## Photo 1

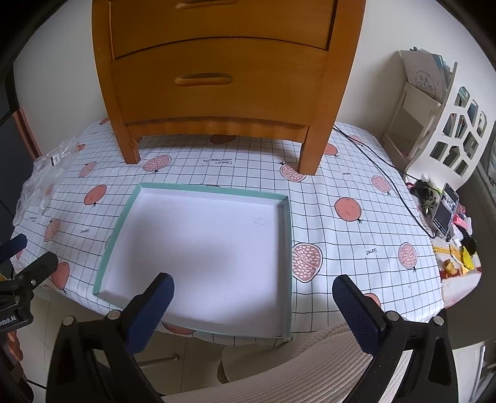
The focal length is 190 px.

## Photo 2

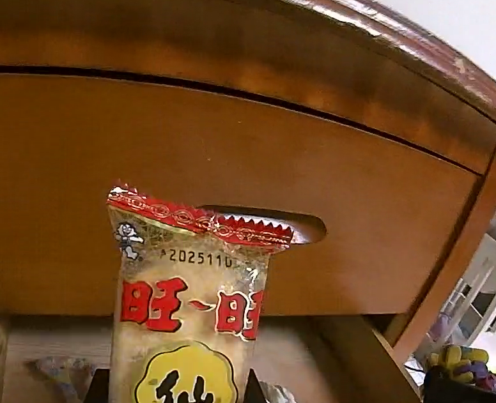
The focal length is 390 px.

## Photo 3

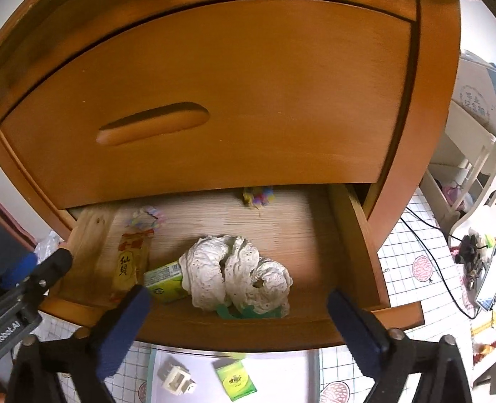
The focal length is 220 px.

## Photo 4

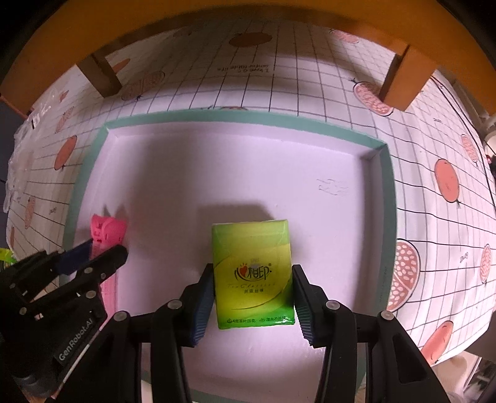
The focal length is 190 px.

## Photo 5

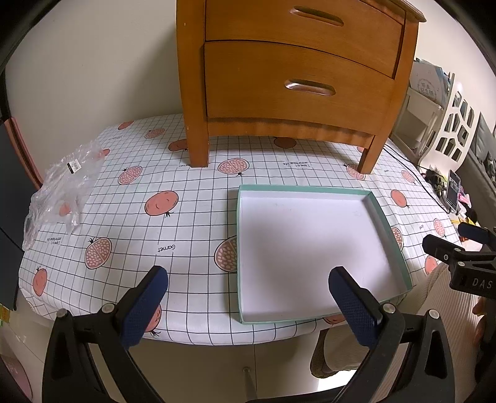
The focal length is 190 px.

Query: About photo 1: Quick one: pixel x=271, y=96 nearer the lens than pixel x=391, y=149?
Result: Yes
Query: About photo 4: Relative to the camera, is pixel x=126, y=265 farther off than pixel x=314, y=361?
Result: Yes
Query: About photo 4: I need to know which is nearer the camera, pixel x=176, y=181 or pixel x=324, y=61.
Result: Pixel x=176, y=181
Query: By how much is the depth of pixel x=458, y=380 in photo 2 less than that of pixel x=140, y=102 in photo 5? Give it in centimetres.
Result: 40.2 cm
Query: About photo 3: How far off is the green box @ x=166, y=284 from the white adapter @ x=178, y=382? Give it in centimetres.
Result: 24.7 cm
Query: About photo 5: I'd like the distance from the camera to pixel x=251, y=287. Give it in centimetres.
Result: 24.6 cm
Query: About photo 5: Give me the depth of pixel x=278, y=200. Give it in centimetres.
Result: 34.6 cm
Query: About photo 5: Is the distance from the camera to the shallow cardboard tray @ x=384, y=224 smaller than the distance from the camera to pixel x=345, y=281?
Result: No
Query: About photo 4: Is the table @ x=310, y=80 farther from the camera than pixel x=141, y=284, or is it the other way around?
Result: The table @ x=310, y=80
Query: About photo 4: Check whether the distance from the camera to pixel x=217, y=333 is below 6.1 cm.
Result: No
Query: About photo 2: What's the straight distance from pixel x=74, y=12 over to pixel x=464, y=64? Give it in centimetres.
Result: 22.8 cm
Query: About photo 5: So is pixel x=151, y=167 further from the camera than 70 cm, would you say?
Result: No
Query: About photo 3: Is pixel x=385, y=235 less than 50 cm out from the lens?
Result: Yes
